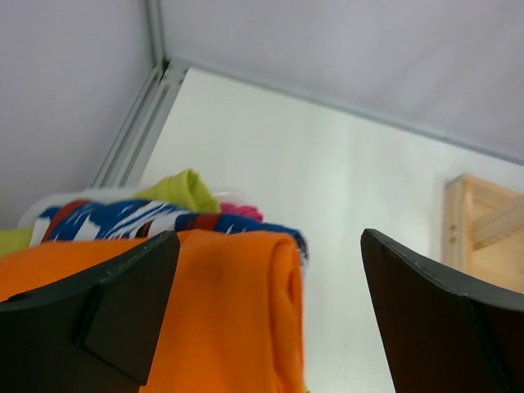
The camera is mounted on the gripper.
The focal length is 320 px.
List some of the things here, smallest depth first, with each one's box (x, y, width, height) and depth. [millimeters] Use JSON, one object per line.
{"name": "yellow-green cloth", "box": [0, 169, 220, 89], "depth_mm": 322}
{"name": "pink cloth", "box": [220, 202, 44, 20], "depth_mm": 373}

